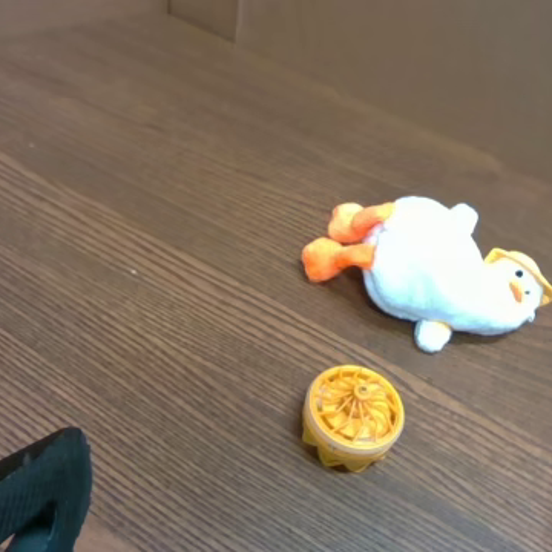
> If I poke the right side of the yellow round toy, as seen in the image, does it move closer to the white plush duck?
A) yes
B) no
B)
> After a horizontal mirror of the image, is the yellow round toy found to the left or right of the white plush duck?
A) left
B) right
B)
> If the image were displayed upside down on a monitor, which of the yellow round toy or the white plush duck would a viewer see further up the screen?
A) the white plush duck
B) the yellow round toy
B)
